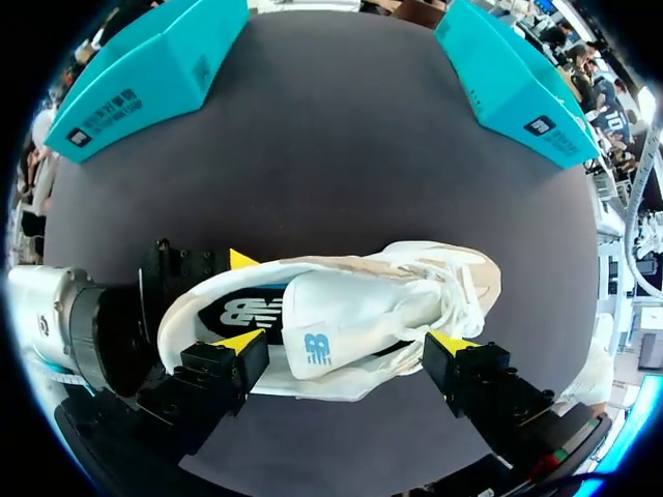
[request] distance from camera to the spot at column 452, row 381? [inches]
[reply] Close to 2.9 in.
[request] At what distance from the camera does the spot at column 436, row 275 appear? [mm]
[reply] It's about 138 mm away.
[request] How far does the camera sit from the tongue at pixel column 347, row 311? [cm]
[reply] About 12.1 cm.
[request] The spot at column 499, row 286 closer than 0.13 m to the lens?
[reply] No.
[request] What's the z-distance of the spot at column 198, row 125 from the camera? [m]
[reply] Roughly 0.192 m from the viewpoint.
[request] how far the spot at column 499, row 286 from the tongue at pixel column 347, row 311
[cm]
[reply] Approximately 15.3 cm.
